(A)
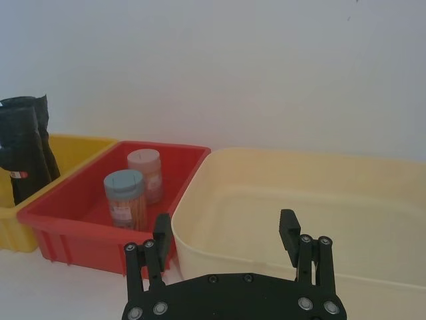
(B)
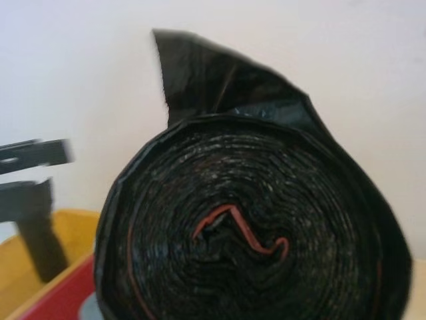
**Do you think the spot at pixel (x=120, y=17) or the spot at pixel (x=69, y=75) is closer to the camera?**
the spot at pixel (x=120, y=17)

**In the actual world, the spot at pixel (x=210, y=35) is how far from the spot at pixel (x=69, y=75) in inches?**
11.6 in

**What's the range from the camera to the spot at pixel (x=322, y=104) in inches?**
13.6 in

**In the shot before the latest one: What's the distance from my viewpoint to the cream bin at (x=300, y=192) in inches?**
18.0 in

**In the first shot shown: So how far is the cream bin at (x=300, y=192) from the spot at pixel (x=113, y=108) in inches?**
16.7 in

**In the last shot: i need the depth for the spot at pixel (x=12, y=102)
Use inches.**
22.9 in

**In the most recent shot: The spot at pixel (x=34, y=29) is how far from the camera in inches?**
19.5 in

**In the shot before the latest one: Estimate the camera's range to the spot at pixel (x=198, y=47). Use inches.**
19.1 in

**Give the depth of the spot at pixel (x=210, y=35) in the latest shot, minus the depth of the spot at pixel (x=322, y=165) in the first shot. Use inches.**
-2.5 in

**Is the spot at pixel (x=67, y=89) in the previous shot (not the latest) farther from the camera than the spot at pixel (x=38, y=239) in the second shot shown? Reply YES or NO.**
YES

